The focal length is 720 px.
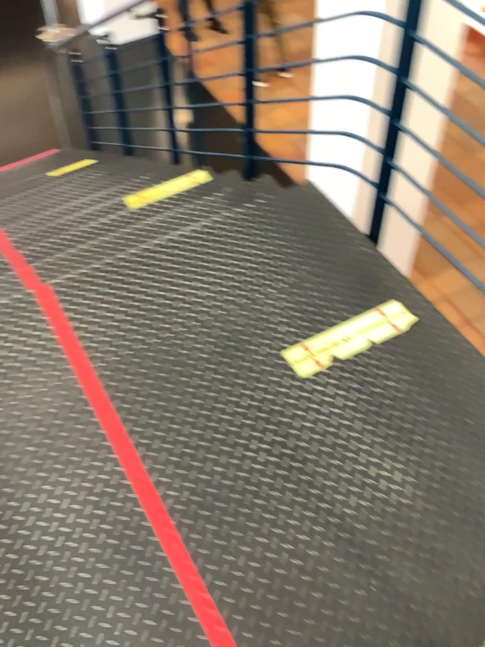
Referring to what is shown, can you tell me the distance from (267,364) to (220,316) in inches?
8.9

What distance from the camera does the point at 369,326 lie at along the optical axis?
214cm

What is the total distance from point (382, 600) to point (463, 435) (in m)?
0.50

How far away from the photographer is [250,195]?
2.84 m

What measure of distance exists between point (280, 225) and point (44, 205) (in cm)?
169

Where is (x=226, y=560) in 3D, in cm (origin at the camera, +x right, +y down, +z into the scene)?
(-4, 56, 169)

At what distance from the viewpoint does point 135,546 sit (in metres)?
1.71

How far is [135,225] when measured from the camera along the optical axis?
9.03ft

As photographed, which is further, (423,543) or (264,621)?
(423,543)

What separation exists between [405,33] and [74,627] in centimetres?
171

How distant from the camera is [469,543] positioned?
170 centimetres

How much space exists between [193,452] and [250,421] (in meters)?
0.18

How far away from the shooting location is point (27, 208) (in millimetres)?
3631

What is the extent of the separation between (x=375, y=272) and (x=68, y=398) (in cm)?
100

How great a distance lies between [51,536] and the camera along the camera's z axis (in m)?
1.74

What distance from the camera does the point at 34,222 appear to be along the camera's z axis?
324cm

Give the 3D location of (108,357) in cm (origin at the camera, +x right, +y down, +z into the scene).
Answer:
(-39, 10, 209)

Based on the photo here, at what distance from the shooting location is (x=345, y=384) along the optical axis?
2.01 m

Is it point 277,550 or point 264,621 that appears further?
point 277,550

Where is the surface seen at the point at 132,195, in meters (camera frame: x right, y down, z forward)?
(-0.52, -0.60, 3.37)
